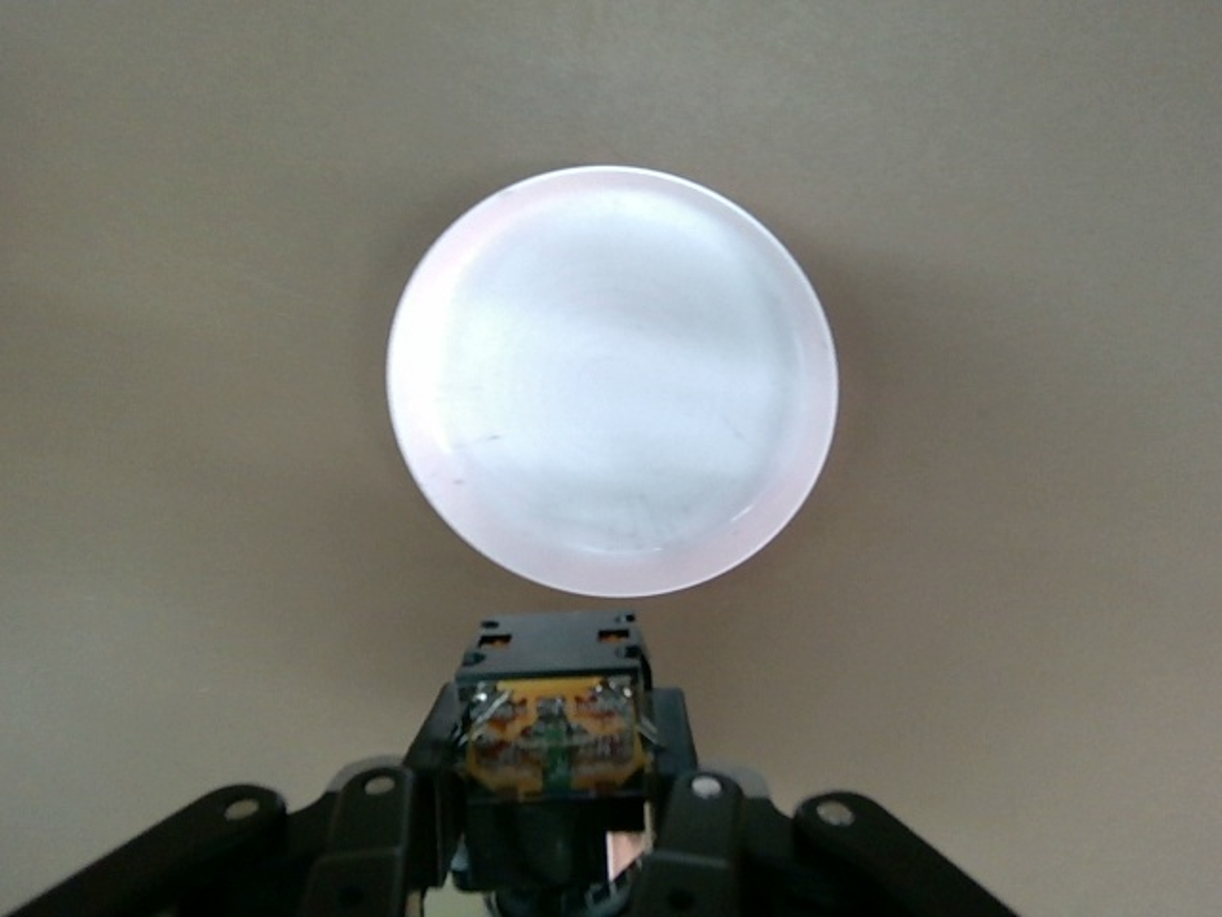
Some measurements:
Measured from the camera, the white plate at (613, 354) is 31.3 centimeters away.
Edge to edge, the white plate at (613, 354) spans 18.5 centimeters.
